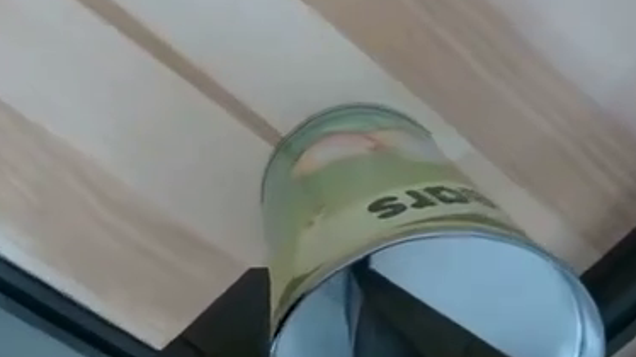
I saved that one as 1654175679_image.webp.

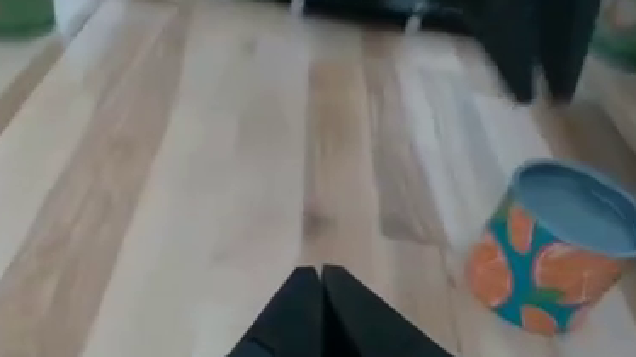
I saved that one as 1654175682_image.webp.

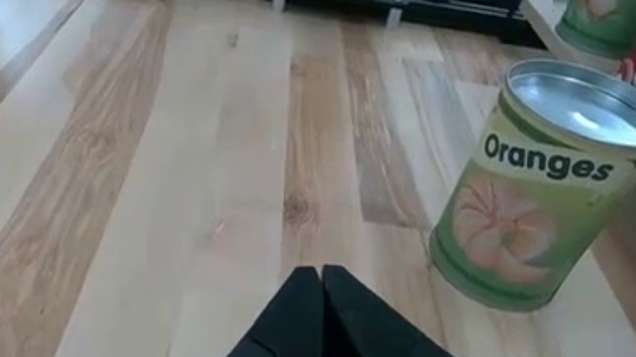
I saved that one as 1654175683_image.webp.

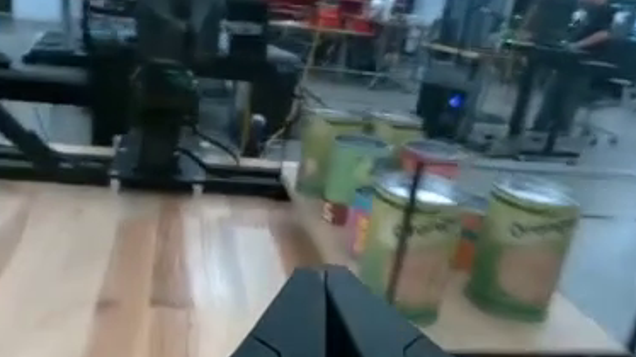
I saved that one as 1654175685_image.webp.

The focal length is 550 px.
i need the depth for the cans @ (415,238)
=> 39 cm
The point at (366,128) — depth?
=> 64 cm
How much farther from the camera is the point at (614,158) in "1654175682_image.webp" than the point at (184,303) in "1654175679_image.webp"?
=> 21 cm
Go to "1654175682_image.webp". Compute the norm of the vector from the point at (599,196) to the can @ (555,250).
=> 5 cm
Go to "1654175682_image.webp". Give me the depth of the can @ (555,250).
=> 25 cm
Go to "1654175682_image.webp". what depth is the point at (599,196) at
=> 28 cm
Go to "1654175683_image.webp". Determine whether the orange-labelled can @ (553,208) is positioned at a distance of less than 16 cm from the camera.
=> no
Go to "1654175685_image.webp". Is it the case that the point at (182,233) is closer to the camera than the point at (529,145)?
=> yes
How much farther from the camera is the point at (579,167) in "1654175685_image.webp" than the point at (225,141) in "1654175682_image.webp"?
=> 450 cm
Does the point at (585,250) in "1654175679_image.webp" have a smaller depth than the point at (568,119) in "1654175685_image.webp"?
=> yes
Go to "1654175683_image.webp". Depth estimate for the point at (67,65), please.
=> 38 cm
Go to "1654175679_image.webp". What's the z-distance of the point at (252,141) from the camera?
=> 19 cm
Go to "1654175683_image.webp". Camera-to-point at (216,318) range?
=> 24 cm
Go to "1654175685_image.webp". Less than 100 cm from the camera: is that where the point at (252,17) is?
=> yes
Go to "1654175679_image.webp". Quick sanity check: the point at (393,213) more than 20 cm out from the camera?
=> no
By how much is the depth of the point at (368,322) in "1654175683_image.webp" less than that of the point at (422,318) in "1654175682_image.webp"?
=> 19 cm
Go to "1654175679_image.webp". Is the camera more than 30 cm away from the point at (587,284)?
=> no
